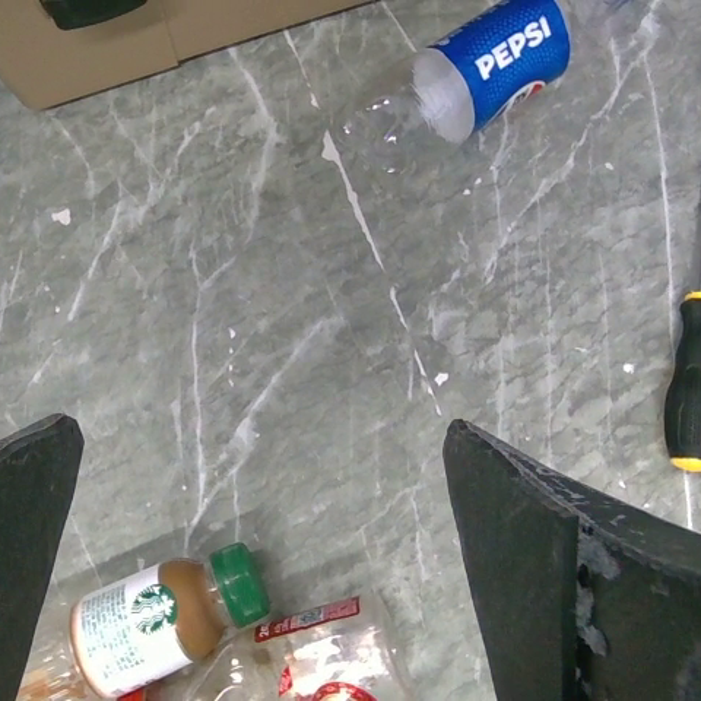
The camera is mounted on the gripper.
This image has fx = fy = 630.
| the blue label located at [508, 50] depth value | 0.358 metres |
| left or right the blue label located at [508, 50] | right |
